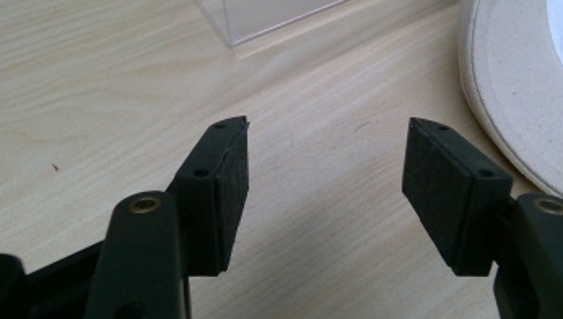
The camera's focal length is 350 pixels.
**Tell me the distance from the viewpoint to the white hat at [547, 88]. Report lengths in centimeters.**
15.1 centimeters

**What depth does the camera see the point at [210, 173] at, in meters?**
0.075 meters

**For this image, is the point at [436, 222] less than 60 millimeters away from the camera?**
No

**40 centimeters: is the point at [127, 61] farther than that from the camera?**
No

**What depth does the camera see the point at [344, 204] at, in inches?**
5.6 inches

